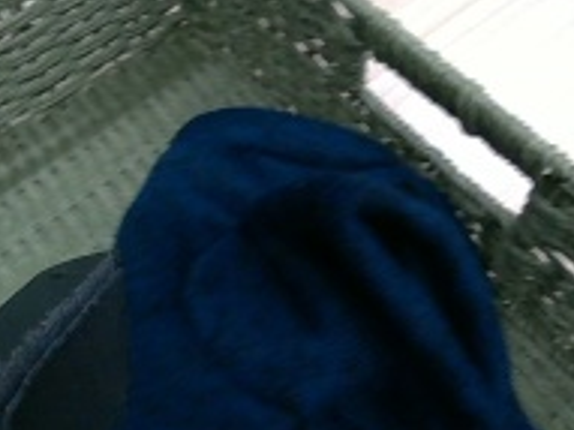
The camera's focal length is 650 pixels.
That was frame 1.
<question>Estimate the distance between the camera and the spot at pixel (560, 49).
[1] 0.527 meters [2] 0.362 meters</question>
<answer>2</answer>
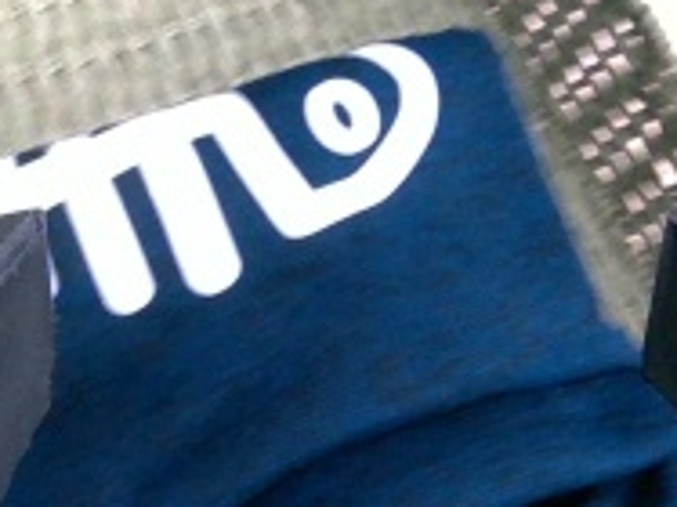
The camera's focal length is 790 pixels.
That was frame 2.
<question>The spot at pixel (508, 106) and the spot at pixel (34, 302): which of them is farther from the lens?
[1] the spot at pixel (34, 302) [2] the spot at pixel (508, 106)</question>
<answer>2</answer>
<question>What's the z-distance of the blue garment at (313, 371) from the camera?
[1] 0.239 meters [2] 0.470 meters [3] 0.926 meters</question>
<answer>1</answer>
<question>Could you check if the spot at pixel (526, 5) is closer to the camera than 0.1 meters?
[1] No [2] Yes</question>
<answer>1</answer>
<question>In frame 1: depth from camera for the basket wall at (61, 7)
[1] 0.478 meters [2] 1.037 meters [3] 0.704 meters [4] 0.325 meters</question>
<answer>4</answer>
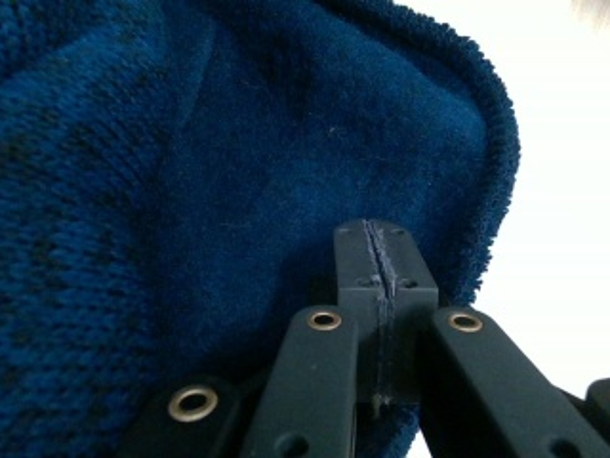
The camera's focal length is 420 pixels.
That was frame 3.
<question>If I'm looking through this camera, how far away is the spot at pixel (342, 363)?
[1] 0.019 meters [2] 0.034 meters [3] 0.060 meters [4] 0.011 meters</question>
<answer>3</answer>
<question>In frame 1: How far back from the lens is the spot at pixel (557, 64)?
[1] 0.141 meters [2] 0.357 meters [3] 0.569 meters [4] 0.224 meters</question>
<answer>2</answer>
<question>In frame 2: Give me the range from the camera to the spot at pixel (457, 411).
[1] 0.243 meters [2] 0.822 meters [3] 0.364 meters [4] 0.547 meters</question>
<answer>1</answer>
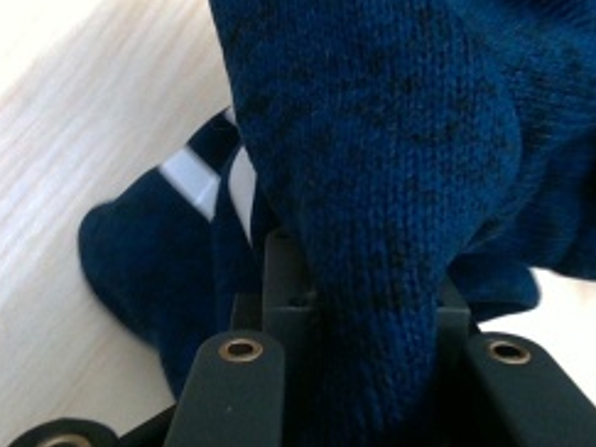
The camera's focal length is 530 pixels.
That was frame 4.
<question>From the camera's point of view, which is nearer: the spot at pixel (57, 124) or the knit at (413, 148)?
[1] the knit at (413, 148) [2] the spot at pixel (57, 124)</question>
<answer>1</answer>
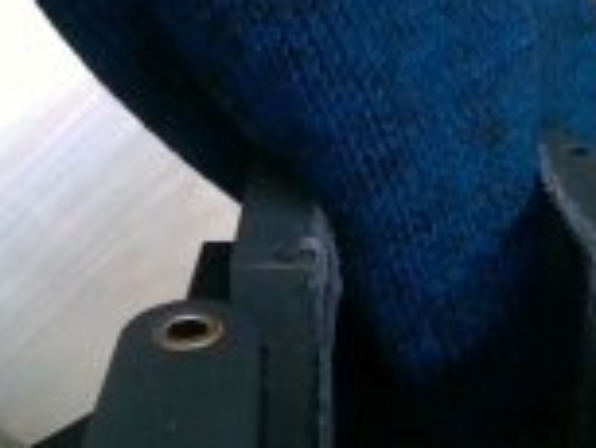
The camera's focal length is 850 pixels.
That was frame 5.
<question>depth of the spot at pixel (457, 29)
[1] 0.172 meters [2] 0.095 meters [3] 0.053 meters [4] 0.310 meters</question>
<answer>2</answer>
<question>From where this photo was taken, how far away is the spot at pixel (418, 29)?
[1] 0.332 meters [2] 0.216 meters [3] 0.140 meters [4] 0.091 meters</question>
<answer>4</answer>
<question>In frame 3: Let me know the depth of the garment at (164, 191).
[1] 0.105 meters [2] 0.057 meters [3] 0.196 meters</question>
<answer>1</answer>
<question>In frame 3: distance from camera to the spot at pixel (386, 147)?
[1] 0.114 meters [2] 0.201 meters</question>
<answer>1</answer>
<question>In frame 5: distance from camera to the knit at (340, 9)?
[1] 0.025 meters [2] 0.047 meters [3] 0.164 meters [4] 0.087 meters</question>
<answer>4</answer>
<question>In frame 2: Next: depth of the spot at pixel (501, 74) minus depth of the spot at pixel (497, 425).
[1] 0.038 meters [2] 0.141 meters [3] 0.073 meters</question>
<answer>1</answer>
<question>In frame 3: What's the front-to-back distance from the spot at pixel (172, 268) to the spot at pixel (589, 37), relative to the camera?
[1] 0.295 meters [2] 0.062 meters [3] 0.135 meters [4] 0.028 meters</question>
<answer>2</answer>
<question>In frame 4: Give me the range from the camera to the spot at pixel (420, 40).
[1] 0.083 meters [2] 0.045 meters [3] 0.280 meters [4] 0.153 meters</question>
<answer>1</answer>
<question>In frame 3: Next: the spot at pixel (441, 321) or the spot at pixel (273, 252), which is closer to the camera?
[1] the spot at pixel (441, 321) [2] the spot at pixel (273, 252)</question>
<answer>1</answer>
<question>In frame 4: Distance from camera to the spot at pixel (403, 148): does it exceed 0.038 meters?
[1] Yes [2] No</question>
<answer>1</answer>
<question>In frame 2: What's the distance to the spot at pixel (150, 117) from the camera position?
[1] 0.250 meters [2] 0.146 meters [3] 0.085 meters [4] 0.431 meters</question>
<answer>1</answer>
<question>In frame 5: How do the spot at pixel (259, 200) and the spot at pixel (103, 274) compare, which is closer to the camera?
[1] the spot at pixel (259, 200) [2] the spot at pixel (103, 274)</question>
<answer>1</answer>
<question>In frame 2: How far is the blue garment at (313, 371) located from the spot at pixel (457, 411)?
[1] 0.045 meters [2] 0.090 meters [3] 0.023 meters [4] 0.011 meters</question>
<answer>1</answer>
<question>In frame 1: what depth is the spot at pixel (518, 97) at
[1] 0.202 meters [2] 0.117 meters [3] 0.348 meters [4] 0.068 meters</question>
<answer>3</answer>
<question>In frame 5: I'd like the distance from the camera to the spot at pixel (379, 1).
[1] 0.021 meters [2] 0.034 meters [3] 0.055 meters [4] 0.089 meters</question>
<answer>4</answer>
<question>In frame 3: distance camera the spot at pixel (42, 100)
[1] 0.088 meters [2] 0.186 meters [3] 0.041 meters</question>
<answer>1</answer>
